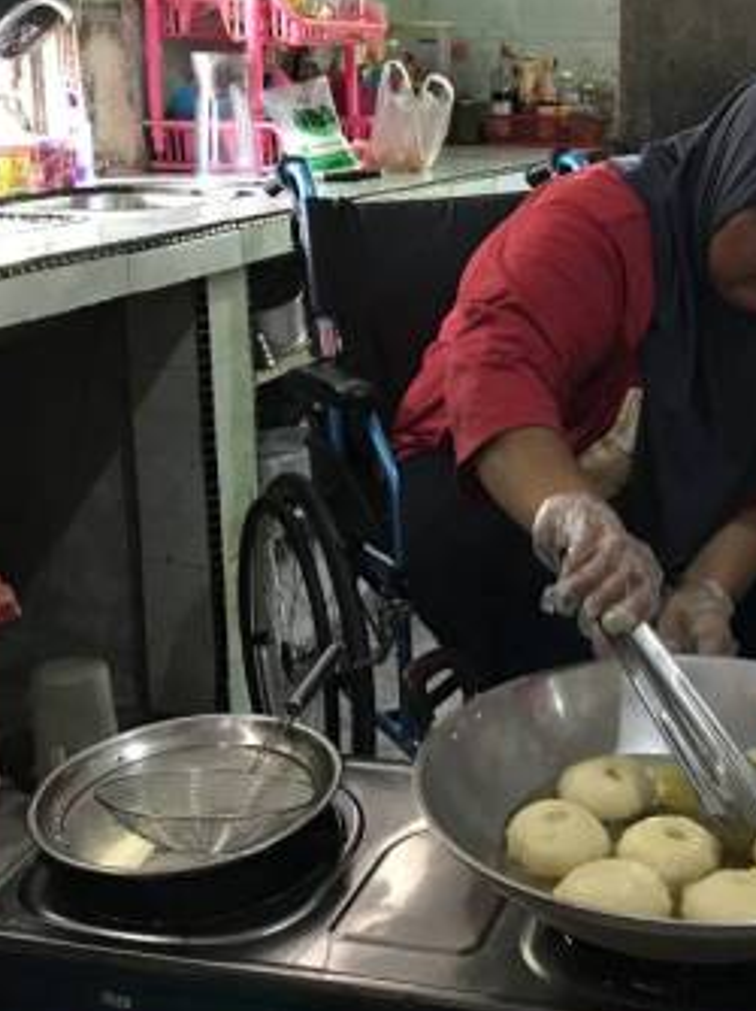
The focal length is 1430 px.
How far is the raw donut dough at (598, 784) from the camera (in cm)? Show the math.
Opposite edges: (557, 789), (652, 789)
Real size ≈ 7.0 cm
Size in pixels = 652 - 557 = 95 px
Distance = focal length × real size / size in pixels = 1430 × 7.0 / 95 = 105.4 cm
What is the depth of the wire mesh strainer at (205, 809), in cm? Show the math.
Opposite edges: (111, 818), (312, 780)
Real size ≈ 15.4 cm
Size in pixels = √((312 - 111)² + (818 - 780)²) = 205 px
Distance = focal length × real size / size in pixels = 1430 × 15.4 / 205 = 107.4 cm
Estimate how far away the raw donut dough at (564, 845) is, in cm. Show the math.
Opposite edges: (505, 840), (611, 840)
Real size ≈ 7.2 cm
Size in pixels = 611 - 505 = 106 px
Distance = focal length × real size / size in pixels = 1430 × 7.2 / 106 = 97.1 cm
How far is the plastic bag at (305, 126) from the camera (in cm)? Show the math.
Opposite edges: (291, 82), (328, 174)
Real size ≈ 20.8 cm
Size in pixels = √((328 - 291)² + (174 - 82)²) = 99 px
Distance = focal length × real size / size in pixels = 1430 × 20.8 / 99 = 300.4 cm
